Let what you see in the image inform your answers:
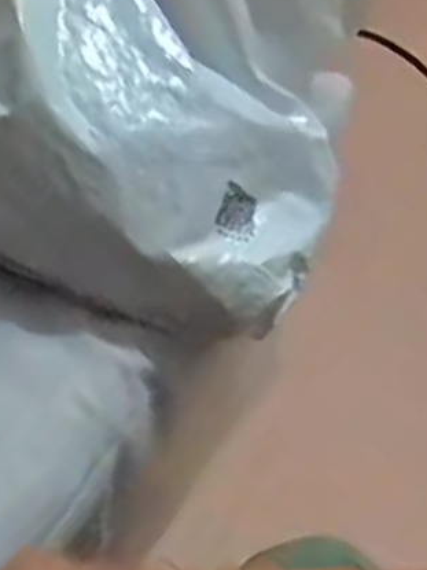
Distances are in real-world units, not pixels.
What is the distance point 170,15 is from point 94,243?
0.151 meters

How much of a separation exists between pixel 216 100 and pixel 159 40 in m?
0.048

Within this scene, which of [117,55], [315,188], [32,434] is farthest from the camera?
[315,188]

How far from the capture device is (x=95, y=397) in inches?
18.67

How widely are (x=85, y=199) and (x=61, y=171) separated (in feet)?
0.064

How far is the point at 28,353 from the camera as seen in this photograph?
1.573ft

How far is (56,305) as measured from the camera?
0.499m

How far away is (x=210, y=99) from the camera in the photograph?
1.702ft

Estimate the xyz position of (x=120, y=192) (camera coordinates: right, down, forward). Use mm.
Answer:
(-49, -48, 479)

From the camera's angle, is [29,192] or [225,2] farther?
[225,2]

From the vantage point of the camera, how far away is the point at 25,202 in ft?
1.598

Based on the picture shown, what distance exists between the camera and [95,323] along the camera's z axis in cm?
49.8

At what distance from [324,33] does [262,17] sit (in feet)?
0.159

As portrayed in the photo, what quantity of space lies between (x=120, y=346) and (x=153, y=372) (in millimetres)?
23

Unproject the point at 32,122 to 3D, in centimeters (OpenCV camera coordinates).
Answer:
(-9.4, -8.4, 47.4)

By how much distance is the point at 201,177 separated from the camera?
1.683 feet

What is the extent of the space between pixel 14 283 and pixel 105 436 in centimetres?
10.0

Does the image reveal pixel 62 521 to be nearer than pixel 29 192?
Yes

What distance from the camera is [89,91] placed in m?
0.489

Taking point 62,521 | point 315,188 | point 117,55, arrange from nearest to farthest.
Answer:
point 62,521
point 117,55
point 315,188

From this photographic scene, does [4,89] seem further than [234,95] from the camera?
No

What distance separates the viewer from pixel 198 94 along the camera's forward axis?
51.7 cm

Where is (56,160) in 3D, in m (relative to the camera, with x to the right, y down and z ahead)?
(-0.081, -0.065, 0.474)
